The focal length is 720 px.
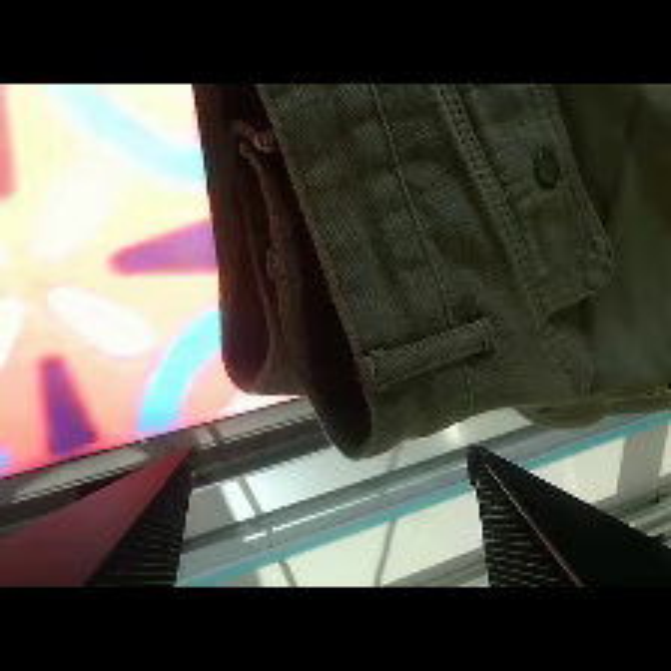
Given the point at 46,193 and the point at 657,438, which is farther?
the point at 657,438

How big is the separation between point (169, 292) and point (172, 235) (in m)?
0.026

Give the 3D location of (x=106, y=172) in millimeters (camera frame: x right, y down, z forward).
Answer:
(-88, -75, 308)

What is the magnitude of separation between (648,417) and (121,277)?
1.106ft

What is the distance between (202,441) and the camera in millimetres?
354

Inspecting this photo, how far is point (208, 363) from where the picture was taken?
34.5 cm

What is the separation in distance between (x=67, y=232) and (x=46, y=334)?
0.046 metres

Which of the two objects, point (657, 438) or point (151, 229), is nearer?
point (151, 229)

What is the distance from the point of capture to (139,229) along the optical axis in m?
0.319

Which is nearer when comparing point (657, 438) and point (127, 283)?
point (127, 283)

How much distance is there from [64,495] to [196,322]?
0.333ft

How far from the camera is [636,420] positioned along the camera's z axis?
0.455m

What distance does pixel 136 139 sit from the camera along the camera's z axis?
1.010 feet

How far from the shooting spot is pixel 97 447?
0.335 meters

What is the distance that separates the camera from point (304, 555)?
1.277 feet

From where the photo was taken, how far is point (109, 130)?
0.303 meters

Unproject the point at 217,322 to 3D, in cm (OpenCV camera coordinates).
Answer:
(-4.5, -1.2, 34.2)

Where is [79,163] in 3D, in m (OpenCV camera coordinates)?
(-0.098, -0.078, 0.303)

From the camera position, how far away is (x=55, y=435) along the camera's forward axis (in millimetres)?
327

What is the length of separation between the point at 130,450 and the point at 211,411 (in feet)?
0.138

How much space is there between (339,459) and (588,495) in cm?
17.9
